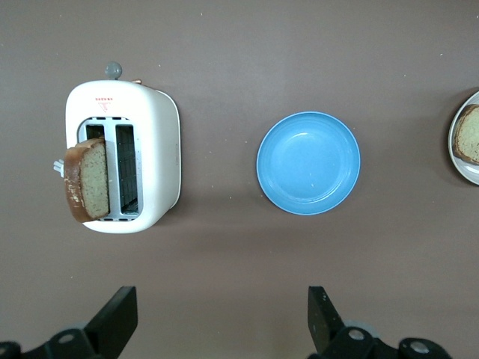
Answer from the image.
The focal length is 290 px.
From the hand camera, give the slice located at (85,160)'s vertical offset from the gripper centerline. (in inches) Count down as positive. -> -2.9
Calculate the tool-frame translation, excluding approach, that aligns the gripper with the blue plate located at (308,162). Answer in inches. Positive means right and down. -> 5.5, -2.6
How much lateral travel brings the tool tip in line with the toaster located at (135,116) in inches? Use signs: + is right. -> -5.4
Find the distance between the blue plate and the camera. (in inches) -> 22.3
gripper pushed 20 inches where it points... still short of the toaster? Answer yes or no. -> no
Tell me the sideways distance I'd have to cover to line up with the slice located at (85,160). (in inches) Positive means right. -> -7.3
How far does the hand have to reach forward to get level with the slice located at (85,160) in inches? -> 8.0
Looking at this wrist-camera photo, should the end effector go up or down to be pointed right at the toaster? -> up
